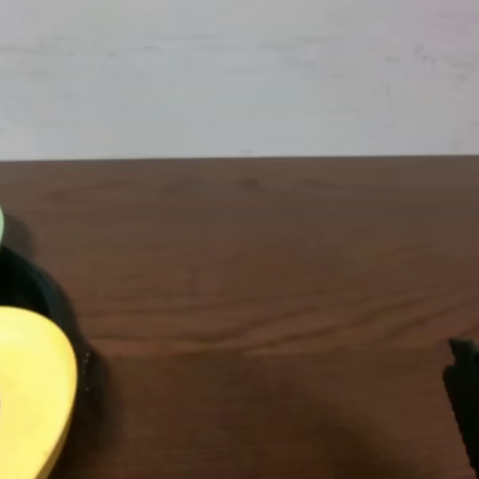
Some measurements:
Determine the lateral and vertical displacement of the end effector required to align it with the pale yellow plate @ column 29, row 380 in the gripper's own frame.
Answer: Shift 11.1 cm left and 13.4 cm down.
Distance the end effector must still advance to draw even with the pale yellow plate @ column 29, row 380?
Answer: I'd say 14.3 cm.
